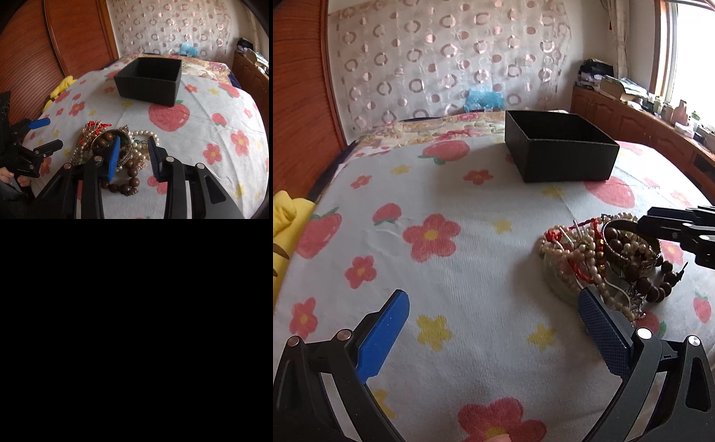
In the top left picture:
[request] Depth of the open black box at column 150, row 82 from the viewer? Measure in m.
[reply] 0.175
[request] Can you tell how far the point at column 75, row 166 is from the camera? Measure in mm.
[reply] 67
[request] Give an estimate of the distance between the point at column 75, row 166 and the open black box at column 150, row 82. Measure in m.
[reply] 0.164
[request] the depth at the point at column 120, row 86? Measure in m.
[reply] 0.217
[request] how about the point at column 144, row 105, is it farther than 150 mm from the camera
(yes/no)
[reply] Yes
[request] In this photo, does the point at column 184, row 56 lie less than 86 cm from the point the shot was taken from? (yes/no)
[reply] No
